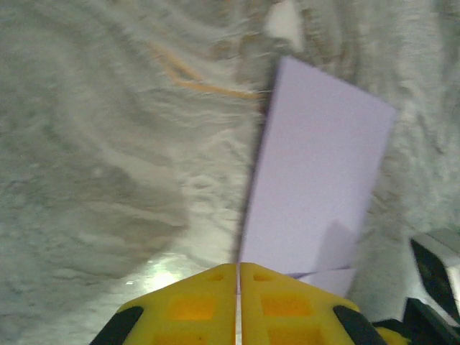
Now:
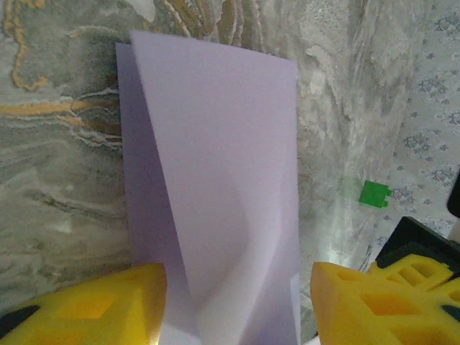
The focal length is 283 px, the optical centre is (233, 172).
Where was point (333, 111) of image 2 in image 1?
[424, 140]
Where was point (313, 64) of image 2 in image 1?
[406, 95]
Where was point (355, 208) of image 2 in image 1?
hidden
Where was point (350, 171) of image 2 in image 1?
[442, 207]
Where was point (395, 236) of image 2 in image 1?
moved
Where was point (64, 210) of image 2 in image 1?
[238, 159]
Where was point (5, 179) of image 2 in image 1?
[219, 131]
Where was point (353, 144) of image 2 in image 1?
[446, 180]
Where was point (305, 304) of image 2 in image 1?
hidden
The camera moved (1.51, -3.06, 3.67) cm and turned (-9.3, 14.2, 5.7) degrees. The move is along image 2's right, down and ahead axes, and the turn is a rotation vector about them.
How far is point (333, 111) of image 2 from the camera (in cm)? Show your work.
Same point in image 1: (424, 140)
Lens distortion: small
With the camera's turn undone = (424, 140) rotated by (9.3, -14.2, -5.7) degrees = (334, 85)
Shift in y = 85 - 111 = -26 px
Pixels from centre = 85 - 172 = -87 px
Depth = (focal length * move down - pixels from centre * move ahead) / shift = (283 * (-3.06) - (-87) * 3.67) / (-26) = (-865.98 - (-319.29)) / (-26) = -546.69 / (-26) = 21.0 cm
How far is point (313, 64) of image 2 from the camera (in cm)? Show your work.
Same point in image 1: (406, 95)
Lens distortion: small
With the camera's turn undone = (406, 95) rotated by (9.3, -14.2, -5.7) degrees = (318, 41)
Shift in y = 41 - 64 = -23 px
Pixels from centre = 41 - 172 = -131 px
Depth = (focal length * move down - pixels from centre * move ahead) / shift = (283 * (-3.06) - (-131) * 3.67) / (-23) = (-865.98 - (-480.77)) / (-23) = -385.21 / (-23) = 16.7 cm
